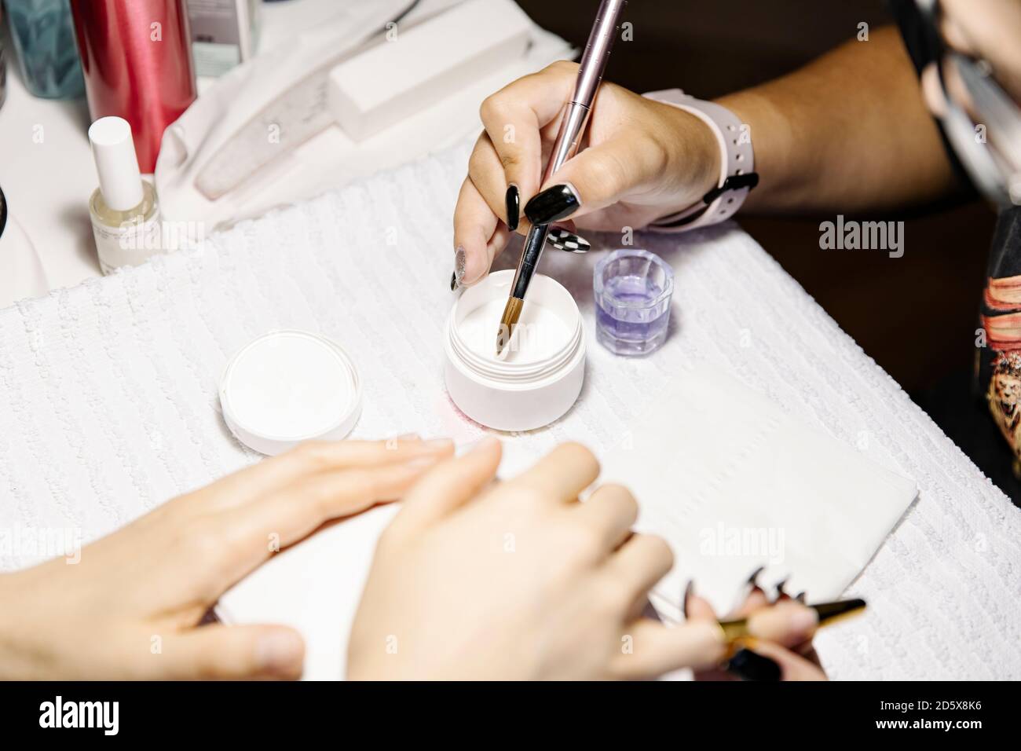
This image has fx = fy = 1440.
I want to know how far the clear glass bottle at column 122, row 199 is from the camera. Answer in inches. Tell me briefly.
That's 23 in.

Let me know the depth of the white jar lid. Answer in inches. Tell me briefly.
Maybe 22 in.

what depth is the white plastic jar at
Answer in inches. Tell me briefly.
22 in or so.

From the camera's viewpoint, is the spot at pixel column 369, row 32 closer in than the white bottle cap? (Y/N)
N

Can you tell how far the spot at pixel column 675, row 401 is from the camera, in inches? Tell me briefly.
About 22 in.

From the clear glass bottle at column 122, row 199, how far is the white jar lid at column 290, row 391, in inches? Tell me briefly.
About 4 in.

